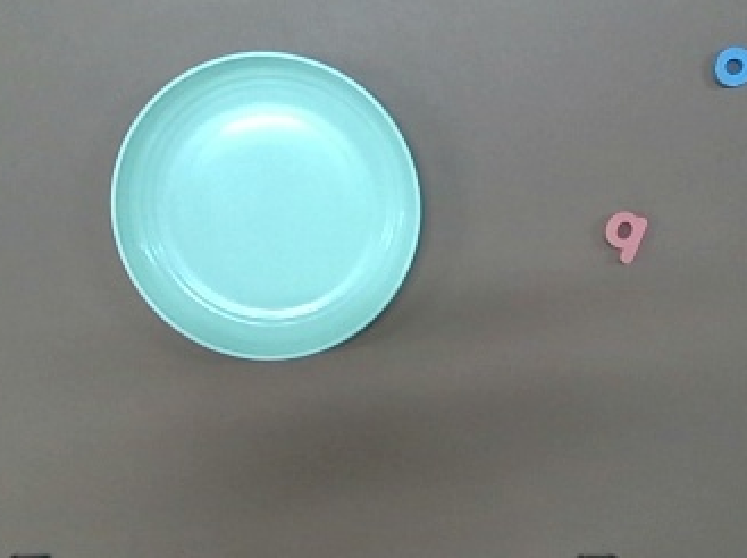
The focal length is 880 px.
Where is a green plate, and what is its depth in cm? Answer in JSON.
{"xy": [266, 205], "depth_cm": 58.1}
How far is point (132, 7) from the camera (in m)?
0.568
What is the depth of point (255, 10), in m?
0.567
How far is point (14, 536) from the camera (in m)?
0.623
